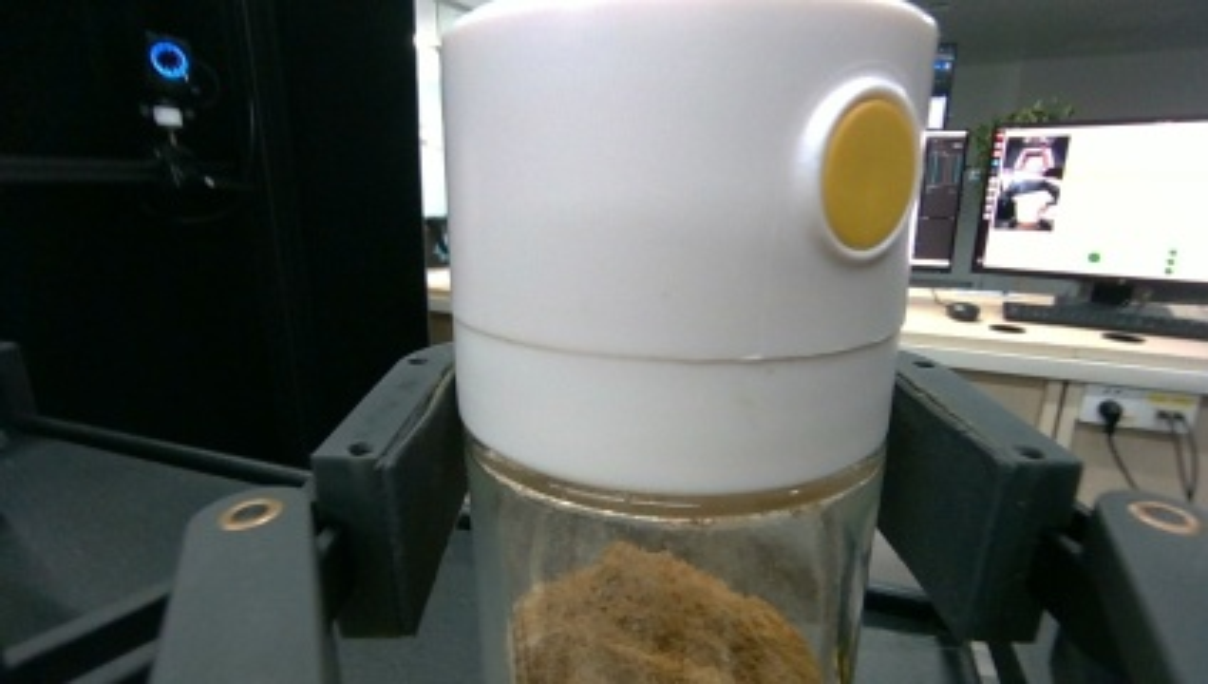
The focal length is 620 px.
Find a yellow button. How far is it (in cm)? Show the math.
Position in the image: (870, 163)
Edges: (859, 250), (878, 97)
Span in pixels = √((878 − 859)² + (250 − 97)²) = 154 px
Physical span ≈ 1.4 cm
Depth = focal length × physical span / span in pixels = 620 × 1.4 / 154 = 5.6 cm
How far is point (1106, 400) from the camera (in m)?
1.064
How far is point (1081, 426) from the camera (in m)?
1.096
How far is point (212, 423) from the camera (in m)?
1.225
